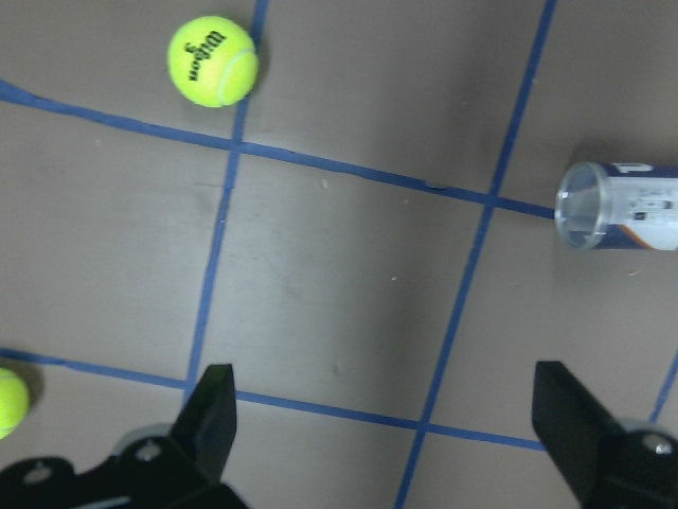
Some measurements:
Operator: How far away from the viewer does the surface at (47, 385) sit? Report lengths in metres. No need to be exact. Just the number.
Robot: 0.48
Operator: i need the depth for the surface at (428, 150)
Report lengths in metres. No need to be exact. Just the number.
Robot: 0.45
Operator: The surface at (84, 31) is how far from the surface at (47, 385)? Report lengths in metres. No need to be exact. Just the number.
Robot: 0.33
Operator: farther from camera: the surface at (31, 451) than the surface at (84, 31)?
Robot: Yes.
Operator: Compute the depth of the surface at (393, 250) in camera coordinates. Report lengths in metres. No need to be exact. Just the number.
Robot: 0.47
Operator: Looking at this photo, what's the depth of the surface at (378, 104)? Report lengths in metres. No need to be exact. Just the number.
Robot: 0.43
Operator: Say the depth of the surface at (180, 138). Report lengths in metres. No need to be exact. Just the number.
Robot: 0.43
